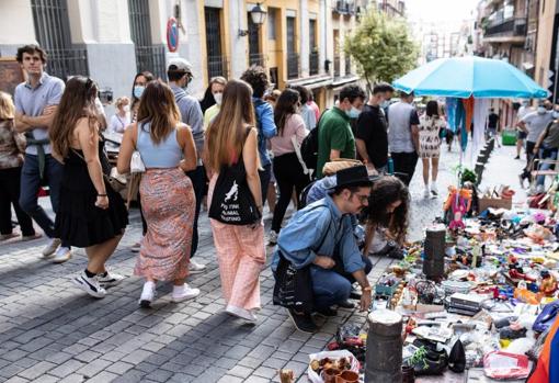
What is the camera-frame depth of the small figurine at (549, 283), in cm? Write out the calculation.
Opposite edges: (548, 270), (548, 296)
Physical span across the view ≈ 22.2 cm
Span in pixels = 296 - 270 = 26 px
Focal length ≈ 530 px
Depth = focal length · physical span / span in pixels = 530 · 22.2 / 26 = 452.5 cm
